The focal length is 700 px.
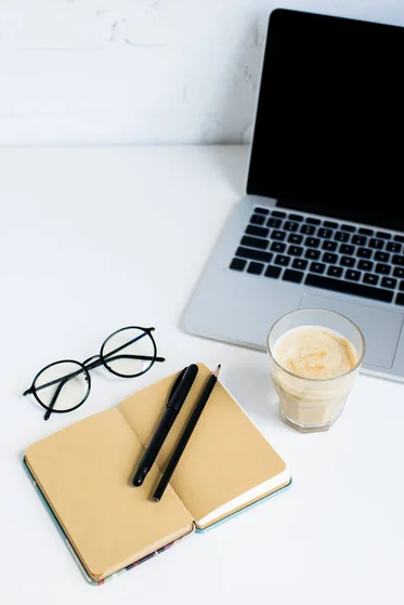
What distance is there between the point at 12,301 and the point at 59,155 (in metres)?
0.32

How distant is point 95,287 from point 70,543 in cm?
35

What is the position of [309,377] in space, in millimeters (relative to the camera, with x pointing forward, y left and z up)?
(708, -108, -76)

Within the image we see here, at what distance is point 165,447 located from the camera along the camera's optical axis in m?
0.70

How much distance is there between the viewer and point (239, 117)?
108 centimetres

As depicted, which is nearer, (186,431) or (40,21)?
(186,431)

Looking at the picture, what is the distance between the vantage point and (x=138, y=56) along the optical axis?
3.32 ft

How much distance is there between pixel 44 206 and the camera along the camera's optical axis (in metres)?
1.00

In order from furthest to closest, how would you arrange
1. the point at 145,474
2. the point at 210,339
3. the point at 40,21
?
the point at 40,21, the point at 210,339, the point at 145,474

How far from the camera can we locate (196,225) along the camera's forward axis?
974 millimetres

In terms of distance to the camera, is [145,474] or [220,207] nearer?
[145,474]

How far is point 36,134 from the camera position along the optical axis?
43.4 inches

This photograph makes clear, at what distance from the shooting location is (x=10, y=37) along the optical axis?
3.24 feet

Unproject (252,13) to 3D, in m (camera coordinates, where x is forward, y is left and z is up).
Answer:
(0.96, -0.07, 0.39)

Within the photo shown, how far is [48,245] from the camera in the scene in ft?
3.11

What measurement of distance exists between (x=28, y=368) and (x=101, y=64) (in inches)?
18.8

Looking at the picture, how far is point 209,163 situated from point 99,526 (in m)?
0.62

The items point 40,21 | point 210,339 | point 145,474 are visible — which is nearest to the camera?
point 145,474

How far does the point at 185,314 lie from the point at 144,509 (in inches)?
10.5

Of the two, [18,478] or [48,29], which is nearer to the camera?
[18,478]

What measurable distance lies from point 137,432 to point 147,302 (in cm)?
20

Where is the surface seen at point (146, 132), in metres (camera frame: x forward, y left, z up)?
(1.10, 0.09, 0.27)

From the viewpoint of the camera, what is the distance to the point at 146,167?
42.4 inches
